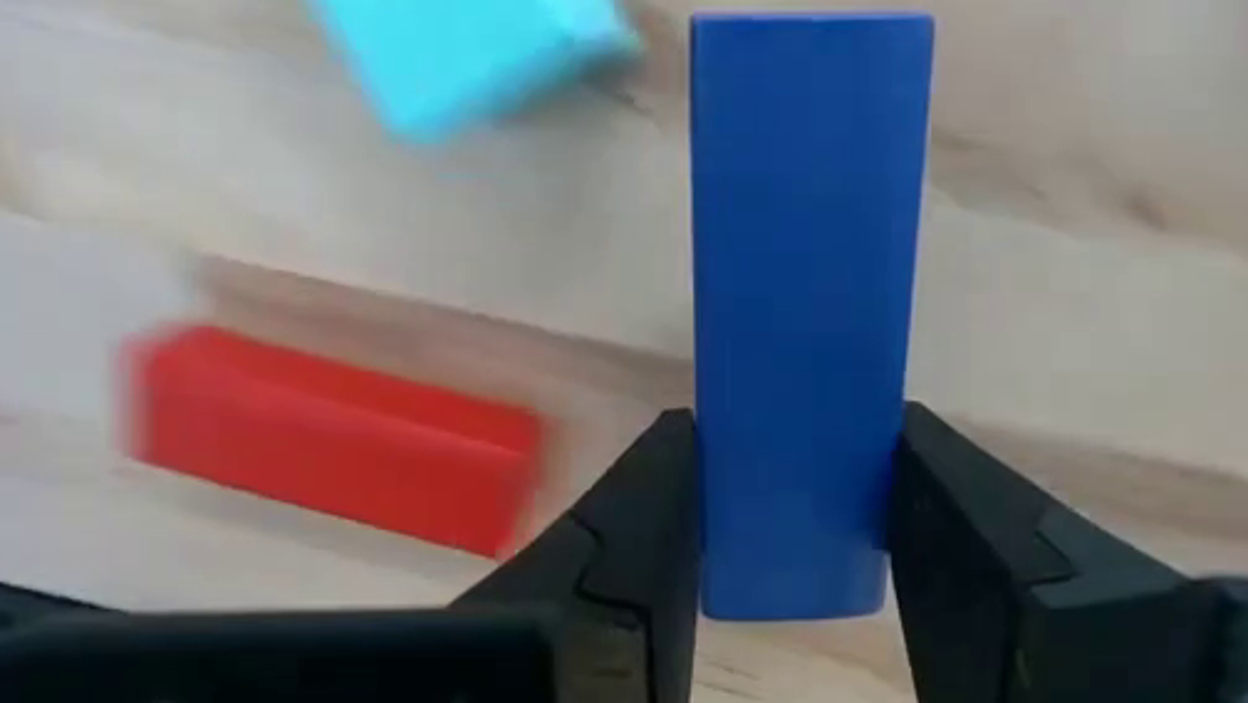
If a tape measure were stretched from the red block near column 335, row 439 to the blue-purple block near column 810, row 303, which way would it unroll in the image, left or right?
right
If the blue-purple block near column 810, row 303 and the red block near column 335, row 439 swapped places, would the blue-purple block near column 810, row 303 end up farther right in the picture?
no
